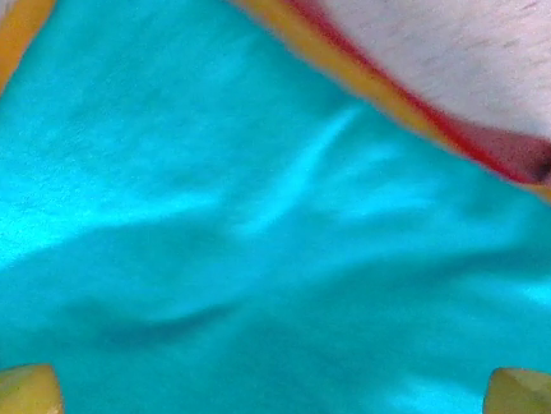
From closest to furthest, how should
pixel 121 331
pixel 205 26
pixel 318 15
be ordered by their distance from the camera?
pixel 205 26 → pixel 121 331 → pixel 318 15

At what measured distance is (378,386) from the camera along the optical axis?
0.160 metres

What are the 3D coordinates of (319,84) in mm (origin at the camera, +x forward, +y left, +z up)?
(146, -13, 36)

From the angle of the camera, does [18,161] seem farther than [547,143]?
No

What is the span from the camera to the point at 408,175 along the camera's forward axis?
6.18 inches

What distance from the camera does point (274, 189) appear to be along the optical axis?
5.99 inches

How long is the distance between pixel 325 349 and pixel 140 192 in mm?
77

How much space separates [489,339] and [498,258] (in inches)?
1.03

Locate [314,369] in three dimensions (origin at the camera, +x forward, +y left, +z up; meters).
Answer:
(0.161, -0.013, -0.053)

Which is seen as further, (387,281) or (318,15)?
(318,15)

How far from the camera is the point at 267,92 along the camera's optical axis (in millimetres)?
144

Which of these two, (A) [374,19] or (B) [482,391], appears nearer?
(B) [482,391]

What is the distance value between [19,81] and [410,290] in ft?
0.433

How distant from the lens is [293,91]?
0.145 meters

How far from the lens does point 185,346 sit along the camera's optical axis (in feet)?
0.525

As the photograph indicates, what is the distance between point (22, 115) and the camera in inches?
5.26

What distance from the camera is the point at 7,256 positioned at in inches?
5.84

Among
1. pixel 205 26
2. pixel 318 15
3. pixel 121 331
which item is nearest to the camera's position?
pixel 205 26

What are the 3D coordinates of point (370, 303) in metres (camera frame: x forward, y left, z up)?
(0.163, -0.031, -0.031)

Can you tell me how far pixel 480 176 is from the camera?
0.162m

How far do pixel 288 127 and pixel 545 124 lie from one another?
0.182m

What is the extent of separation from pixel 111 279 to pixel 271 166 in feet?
0.202

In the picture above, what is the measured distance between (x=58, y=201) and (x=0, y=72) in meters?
0.040
